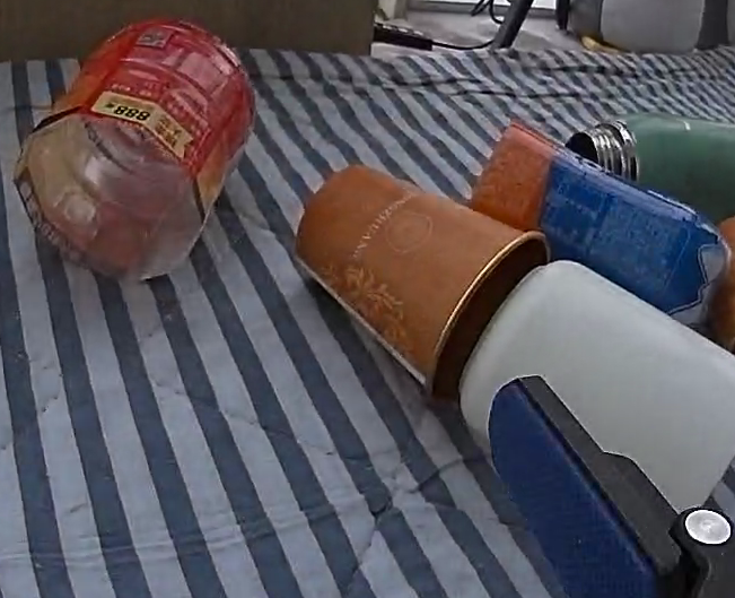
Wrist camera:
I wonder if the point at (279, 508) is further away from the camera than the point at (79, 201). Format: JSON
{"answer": false}

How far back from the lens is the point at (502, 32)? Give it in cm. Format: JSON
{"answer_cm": 55.9}

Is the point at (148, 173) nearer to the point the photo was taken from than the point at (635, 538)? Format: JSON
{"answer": false}

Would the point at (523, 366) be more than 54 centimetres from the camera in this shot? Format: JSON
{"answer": false}

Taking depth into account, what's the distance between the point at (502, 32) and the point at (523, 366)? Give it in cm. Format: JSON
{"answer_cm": 41.7}

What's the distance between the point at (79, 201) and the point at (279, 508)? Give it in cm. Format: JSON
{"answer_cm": 14.4}

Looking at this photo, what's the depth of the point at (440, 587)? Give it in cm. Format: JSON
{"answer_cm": 21.3}

